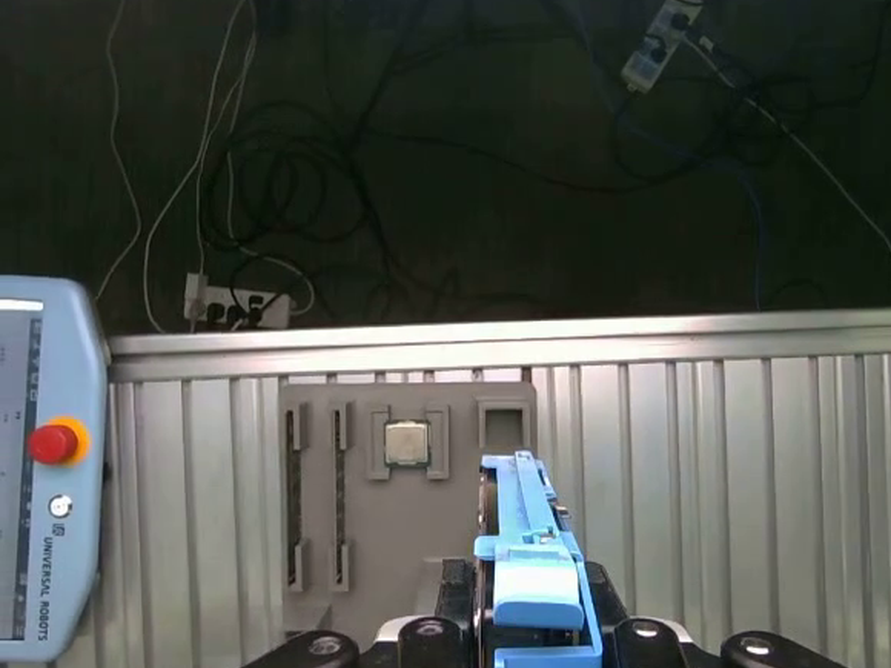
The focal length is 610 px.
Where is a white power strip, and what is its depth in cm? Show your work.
Pixel: (203, 300)
Edges: (184, 296), (289, 314)
Apparent size = √((289 - 184)² + (314 - 296)²) = 107 px
Real size ≈ 22.5 cm
Depth = focal length × real size / apparent size = 610 × 22.5 / 107 = 128.3 cm
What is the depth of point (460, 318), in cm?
132.1
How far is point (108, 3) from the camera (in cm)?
131.1
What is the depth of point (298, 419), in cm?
46.4
